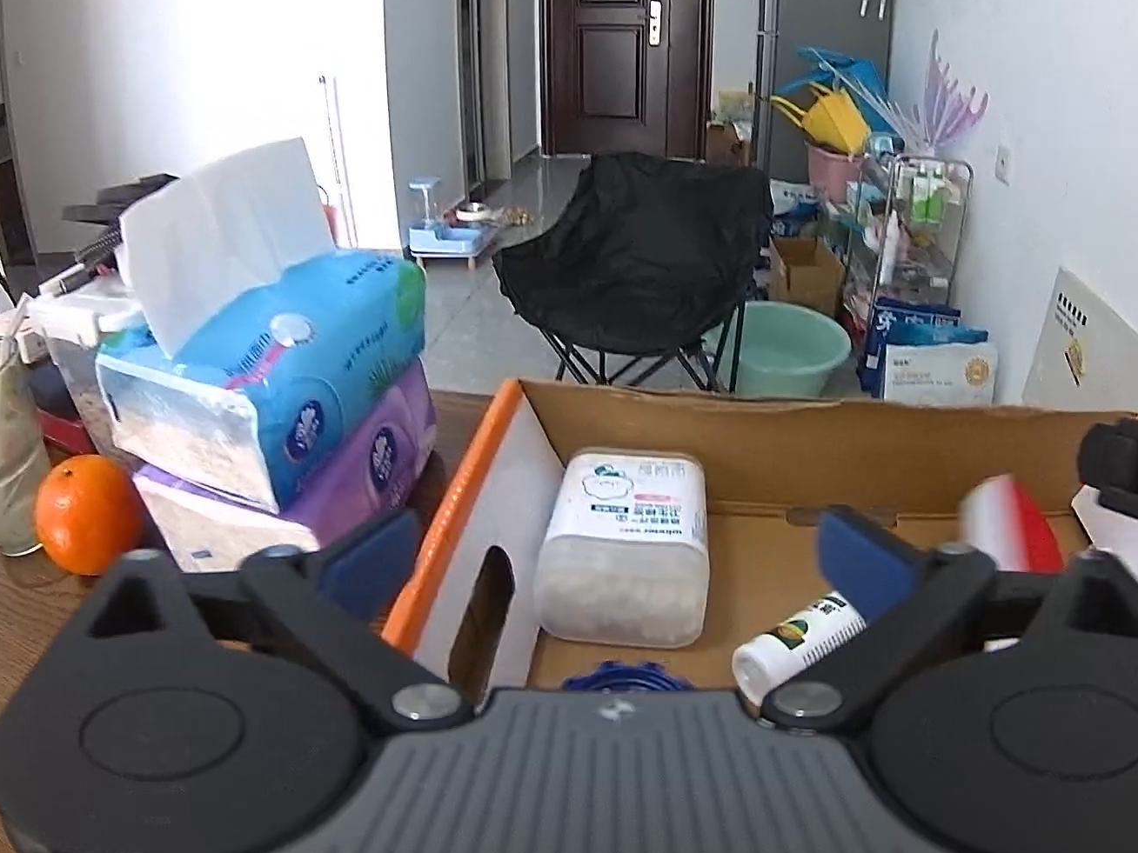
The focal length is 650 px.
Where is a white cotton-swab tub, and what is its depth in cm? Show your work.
Pixel: (624, 556)
Edge pixels: (542, 544), (708, 554)
Size in pixels = sqrt((708 - 542)**2 + (554 - 544)**2) = 166 px
Actual size ~ 6.4 cm
Depth = focal length * actual size / size in pixels = 650 * 6.4 / 166 = 25.1 cm
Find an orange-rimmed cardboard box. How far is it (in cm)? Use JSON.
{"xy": [794, 413], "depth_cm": 28.5}
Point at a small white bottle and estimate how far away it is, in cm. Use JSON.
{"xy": [801, 644], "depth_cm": 21.1}
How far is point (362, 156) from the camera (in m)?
2.408
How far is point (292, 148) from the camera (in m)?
0.274
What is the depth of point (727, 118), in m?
3.988
